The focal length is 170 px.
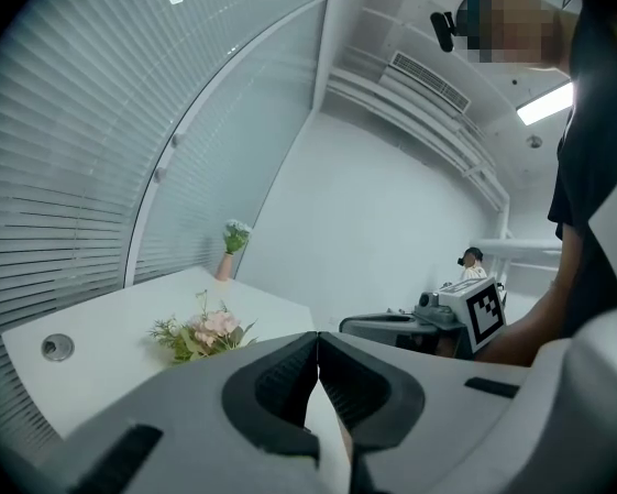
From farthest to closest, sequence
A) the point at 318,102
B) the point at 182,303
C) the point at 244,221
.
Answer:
the point at 318,102, the point at 244,221, the point at 182,303

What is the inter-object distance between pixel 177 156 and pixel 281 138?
3.138 feet

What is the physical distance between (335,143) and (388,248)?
1316 mm

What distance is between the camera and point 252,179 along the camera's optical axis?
1038mm

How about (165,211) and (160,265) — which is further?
(160,265)

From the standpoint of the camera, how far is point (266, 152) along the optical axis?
3.413 ft

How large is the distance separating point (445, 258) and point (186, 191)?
8.767 ft

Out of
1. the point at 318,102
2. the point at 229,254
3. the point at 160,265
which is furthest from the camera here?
the point at 318,102

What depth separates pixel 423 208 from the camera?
5.891 ft

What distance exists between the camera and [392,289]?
175.9cm

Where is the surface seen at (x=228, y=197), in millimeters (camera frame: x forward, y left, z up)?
(845, 439, 272)

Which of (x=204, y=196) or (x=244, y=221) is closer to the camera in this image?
(x=204, y=196)

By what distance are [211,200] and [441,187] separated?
2604 millimetres

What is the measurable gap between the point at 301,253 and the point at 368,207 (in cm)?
87.8

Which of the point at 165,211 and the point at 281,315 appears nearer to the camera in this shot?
the point at 165,211

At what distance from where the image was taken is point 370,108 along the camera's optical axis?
1.464 metres

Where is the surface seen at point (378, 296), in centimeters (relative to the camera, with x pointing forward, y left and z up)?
(174.3, -79.6, -56.2)

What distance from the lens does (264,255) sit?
157.0 cm

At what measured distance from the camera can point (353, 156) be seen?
1694 millimetres

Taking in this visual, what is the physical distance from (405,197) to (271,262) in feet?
5.559

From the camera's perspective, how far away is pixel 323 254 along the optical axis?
5.428 ft

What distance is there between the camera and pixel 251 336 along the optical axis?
1.409 ft

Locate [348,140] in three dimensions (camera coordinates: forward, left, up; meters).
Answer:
(1.694, -0.446, 1.232)
